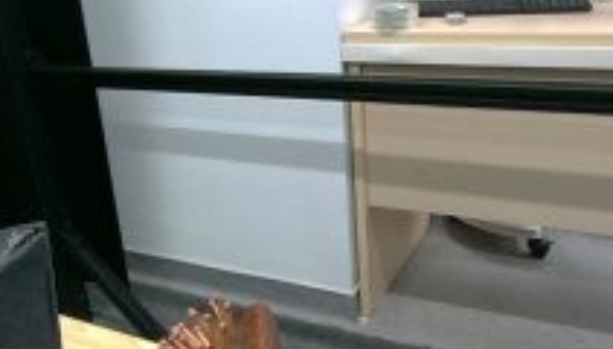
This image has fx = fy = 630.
Please give distance of the spot at [556, 237] from the spot at [399, 213].
A. 26 centimeters B. 12 centimeters C. 116 centimeters D. 55 centimeters
D
Please give distance of the spot at [585, 106] from the spot at [445, 254].
A. 105 centimeters B. 73 centimeters
A
Please give distance of the spot at [553, 10] from the spot at [448, 167].
A. 40 centimeters B. 23 centimeters
A
From the viewpoint of this shot, is the spot at [553, 10] under 90 centimeters away?
A. No B. Yes
A
Camera-to-spot at [585, 106] range?
A. 93 centimeters B. 43 centimeters
A
